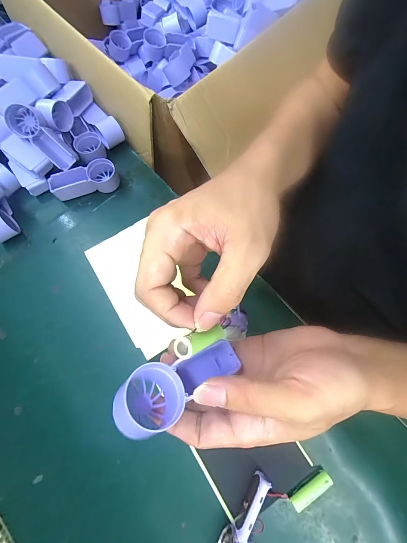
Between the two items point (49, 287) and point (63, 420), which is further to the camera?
point (49, 287)

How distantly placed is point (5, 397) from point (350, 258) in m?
0.445

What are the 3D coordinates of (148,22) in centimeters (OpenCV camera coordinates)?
(-11.1, -50.8, 51.7)

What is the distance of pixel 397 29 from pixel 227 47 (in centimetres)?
35.3

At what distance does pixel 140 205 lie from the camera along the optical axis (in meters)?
0.386

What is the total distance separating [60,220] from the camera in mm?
392

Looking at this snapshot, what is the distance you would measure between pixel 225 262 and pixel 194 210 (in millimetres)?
37

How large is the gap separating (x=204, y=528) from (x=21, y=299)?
352 mm

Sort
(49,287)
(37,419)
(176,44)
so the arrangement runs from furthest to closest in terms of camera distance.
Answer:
(176,44) → (49,287) → (37,419)

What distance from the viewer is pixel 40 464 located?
311 millimetres

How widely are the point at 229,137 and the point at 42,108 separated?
0.265 metres

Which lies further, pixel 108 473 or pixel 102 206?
pixel 102 206

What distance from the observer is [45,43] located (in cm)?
42.2

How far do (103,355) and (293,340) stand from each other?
0.792ft

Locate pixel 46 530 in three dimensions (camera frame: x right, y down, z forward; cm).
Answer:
(-16.8, 27.6, 29.6)

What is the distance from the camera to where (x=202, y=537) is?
0.986 ft

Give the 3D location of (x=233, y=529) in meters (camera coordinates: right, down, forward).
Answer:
(0.031, 0.267, 0.286)

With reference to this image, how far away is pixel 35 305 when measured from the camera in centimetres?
35.9

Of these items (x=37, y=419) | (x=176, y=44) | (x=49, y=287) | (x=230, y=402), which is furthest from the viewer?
(x=176, y=44)

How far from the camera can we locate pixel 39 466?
12.25 inches

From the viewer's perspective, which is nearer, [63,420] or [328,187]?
[328,187]

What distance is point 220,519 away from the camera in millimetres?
300

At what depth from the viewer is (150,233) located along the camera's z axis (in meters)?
0.160
